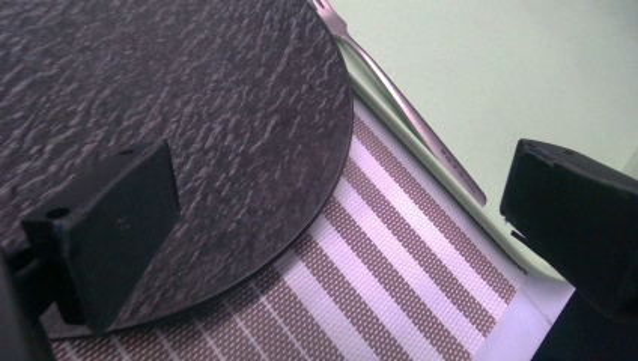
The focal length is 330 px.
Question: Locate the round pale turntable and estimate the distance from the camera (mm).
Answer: I can't tell, because I don't see any round pale turntable.

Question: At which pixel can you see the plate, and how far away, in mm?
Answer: (187,113), 152 mm

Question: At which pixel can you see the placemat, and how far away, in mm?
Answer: (376,286), 152 mm

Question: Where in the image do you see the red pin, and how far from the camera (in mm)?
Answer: I don't see a red pin.

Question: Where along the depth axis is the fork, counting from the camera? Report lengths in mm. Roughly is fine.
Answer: Approx. 188 mm.

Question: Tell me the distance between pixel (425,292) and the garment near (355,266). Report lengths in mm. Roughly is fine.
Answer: This photo doesn't show any garment.

